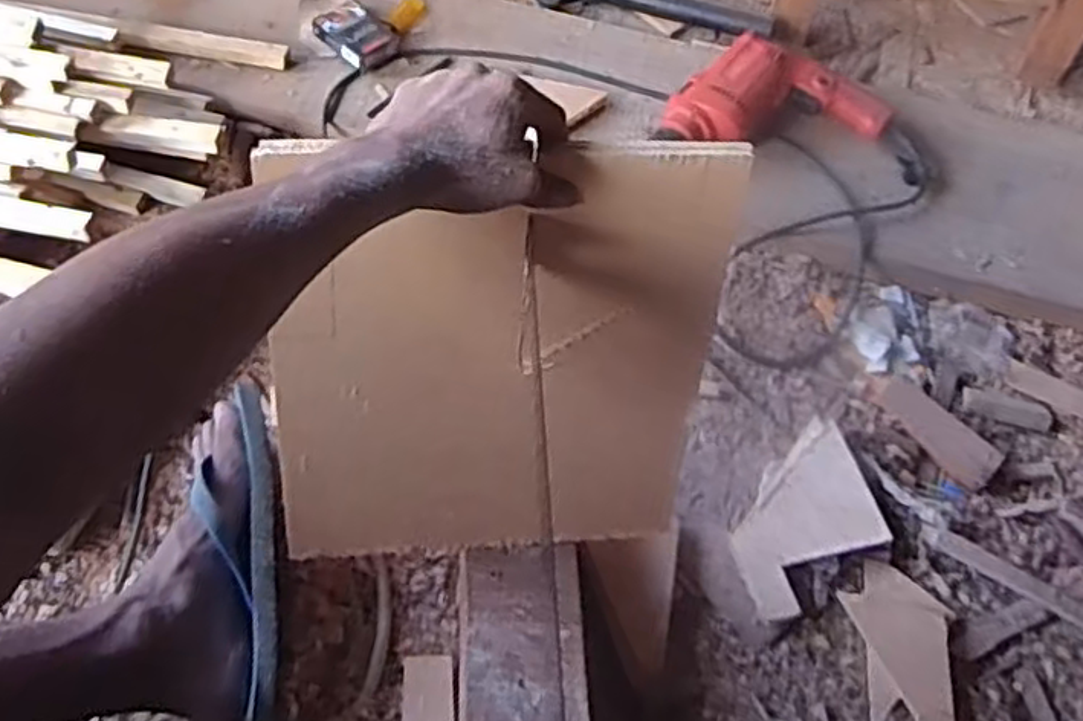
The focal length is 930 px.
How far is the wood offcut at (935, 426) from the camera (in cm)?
83.9
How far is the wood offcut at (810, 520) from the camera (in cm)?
76.9
